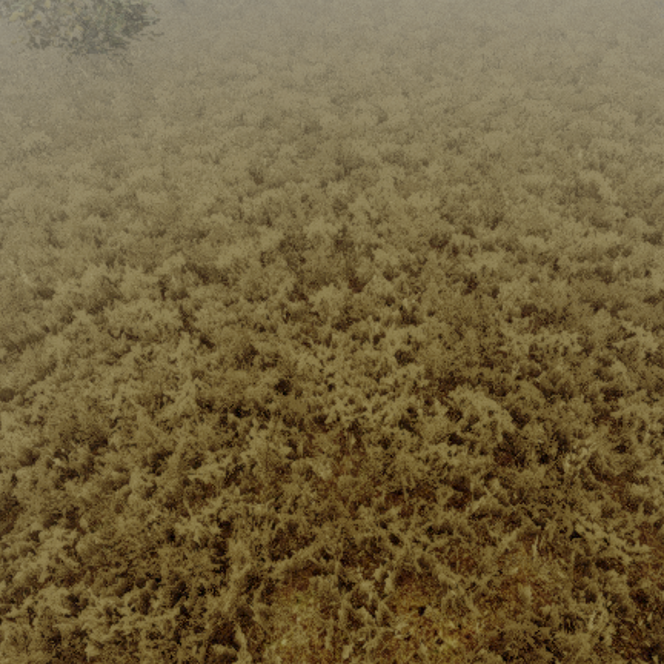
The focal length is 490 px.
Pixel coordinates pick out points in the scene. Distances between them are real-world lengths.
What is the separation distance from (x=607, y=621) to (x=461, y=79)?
1380 cm

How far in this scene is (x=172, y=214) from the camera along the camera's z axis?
9.69 m

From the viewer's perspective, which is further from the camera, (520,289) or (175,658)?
(520,289)

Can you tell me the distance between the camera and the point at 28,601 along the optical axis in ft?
16.4

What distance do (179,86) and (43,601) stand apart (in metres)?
14.1

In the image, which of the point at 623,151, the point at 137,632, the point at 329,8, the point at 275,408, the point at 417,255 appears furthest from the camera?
the point at 329,8

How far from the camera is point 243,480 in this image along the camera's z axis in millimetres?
6104

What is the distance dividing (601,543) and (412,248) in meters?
5.03

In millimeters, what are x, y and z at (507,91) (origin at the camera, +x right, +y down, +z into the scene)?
(4640, -6356, 12135)

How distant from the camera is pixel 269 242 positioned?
846 cm

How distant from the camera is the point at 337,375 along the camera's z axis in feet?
21.8

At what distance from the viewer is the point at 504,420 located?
5.78 meters

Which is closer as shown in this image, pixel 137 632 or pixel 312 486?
pixel 137 632

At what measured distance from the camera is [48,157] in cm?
1188

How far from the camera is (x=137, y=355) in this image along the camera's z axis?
23.3ft

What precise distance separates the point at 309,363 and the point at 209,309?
2037 mm

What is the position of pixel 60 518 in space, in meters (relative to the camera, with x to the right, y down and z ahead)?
(-3.10, 2.10, 6.08)

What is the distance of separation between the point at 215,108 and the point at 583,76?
1031 centimetres

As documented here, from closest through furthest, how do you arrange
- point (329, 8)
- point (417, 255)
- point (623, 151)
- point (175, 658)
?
point (175, 658)
point (417, 255)
point (623, 151)
point (329, 8)

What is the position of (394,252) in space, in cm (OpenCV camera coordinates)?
(104, -134, 803)

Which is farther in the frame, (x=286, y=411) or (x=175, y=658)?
(x=286, y=411)

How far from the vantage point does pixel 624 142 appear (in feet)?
33.2

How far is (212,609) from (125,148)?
10.6 meters
